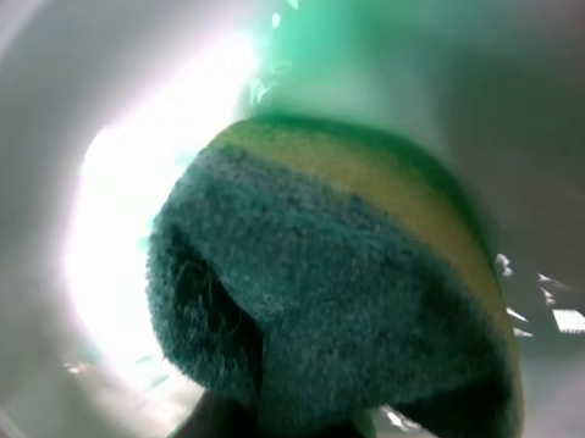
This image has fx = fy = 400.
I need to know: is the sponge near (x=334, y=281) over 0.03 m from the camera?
yes
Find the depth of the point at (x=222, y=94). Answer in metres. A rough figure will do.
0.09 m
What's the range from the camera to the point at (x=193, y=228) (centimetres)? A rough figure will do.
8 cm
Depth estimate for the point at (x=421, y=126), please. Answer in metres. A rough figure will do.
0.09 m
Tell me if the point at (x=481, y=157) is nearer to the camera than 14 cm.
yes
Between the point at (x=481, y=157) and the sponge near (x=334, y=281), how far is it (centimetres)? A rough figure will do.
4 cm
